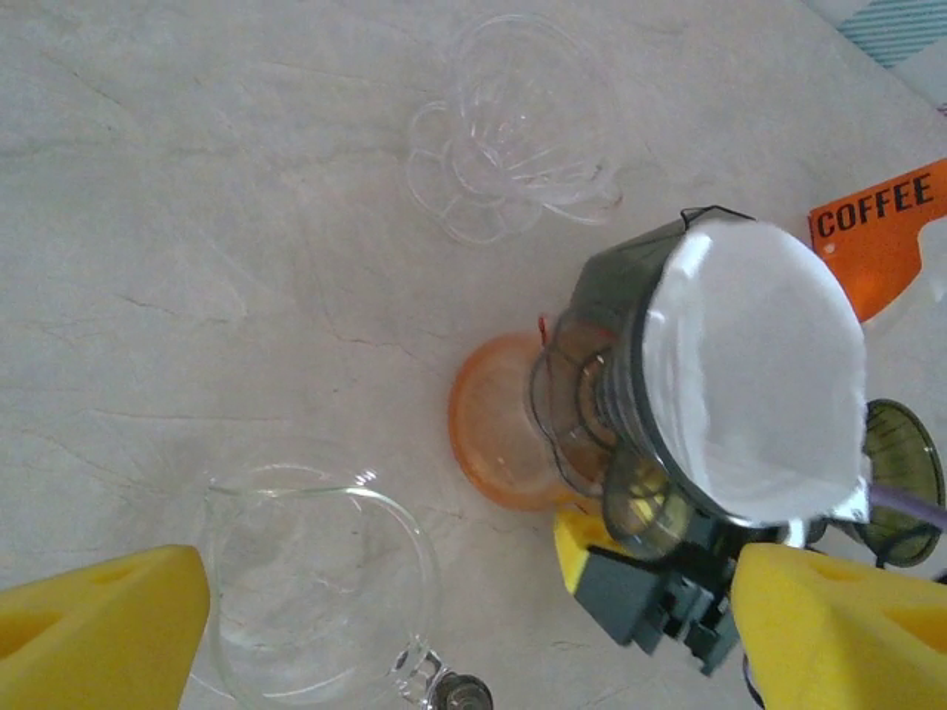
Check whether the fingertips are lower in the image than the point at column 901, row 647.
No.
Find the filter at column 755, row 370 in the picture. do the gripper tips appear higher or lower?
Lower.
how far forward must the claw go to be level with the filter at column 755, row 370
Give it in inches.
4 inches.
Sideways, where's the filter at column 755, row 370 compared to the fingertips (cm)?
Right: 10 centimetres.
